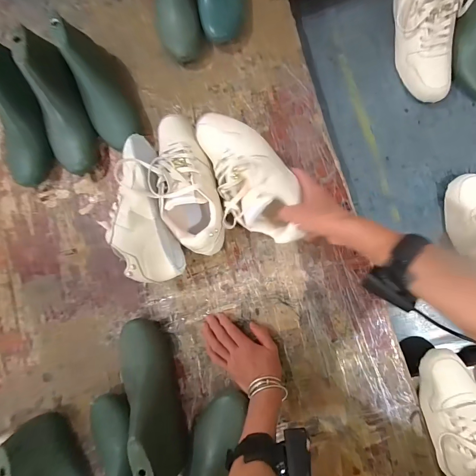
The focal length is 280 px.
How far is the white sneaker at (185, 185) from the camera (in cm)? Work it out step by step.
Edges: (169, 114), (201, 254)
Actual size across the line of sight ≈ 24.6 cm
Size in pixels = √((201 - 169)² + (254 - 114)²) = 144 px
Depth = focal length · actual size / size in pixels = 280 · 24.6 / 144 = 47.8 cm
